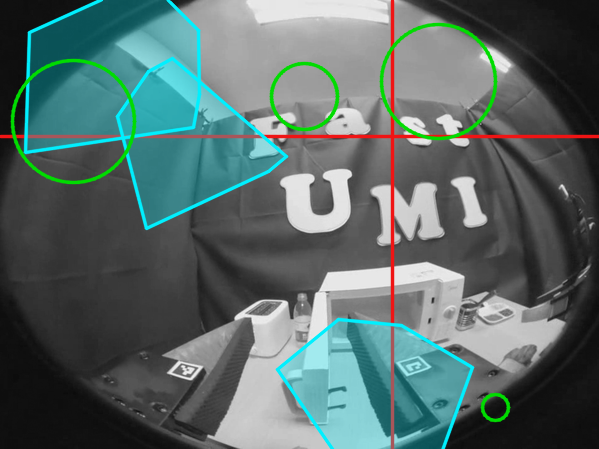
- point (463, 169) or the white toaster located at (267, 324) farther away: Point (463, 169)
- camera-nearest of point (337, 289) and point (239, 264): Point (337, 289)
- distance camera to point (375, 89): 195 cm
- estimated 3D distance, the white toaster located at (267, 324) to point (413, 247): 75 cm
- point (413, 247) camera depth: 84 cm
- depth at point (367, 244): 89 cm
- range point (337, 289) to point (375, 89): 283 cm
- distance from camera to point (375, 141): 99 cm
